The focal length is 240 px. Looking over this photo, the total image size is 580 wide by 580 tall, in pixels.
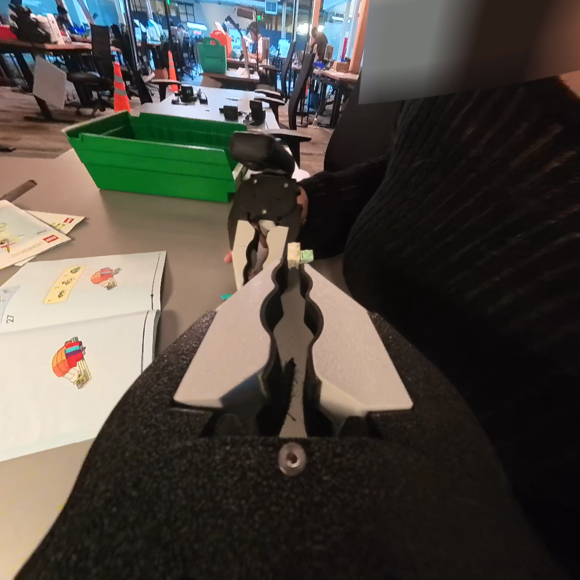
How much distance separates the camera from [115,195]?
1.587ft

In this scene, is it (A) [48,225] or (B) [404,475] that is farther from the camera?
(A) [48,225]

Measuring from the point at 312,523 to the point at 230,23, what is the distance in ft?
19.257

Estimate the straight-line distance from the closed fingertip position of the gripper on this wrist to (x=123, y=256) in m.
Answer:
0.317

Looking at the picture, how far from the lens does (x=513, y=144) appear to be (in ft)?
0.520

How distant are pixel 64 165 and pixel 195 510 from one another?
31.15 inches

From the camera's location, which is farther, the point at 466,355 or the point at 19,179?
the point at 19,179

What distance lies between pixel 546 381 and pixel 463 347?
1.75 inches

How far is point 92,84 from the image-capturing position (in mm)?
3322

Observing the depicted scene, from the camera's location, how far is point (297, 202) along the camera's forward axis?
331 mm

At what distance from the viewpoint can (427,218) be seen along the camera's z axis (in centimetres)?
20.7

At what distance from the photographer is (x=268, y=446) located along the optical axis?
0.052m

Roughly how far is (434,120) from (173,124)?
1.942 ft

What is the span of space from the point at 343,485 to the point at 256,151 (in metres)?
0.247

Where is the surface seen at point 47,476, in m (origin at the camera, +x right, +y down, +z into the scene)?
(-0.177, 0.136, 0.177)

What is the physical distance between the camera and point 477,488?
0.161 ft

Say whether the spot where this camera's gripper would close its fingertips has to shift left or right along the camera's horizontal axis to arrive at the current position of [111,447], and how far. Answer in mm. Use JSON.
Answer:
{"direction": "left", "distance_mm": 41}

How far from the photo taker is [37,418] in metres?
0.198

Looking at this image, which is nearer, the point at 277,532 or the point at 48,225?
the point at 277,532

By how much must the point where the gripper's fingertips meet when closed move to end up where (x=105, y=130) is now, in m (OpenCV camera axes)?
(-0.386, -0.319, 0.357)

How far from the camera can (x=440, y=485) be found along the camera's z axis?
0.046 meters

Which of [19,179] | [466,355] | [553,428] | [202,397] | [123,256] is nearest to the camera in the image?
[202,397]

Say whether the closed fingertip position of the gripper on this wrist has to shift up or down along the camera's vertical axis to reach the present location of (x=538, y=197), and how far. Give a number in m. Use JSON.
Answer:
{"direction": "up", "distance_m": 0.041}

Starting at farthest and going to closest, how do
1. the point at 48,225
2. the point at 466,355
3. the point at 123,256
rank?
the point at 48,225
the point at 123,256
the point at 466,355

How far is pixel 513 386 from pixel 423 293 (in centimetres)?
8.2

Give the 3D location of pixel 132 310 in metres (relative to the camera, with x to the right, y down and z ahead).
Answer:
(-0.184, 0.024, 0.285)

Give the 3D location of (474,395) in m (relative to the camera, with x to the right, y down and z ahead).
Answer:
(0.130, 0.075, 0.172)
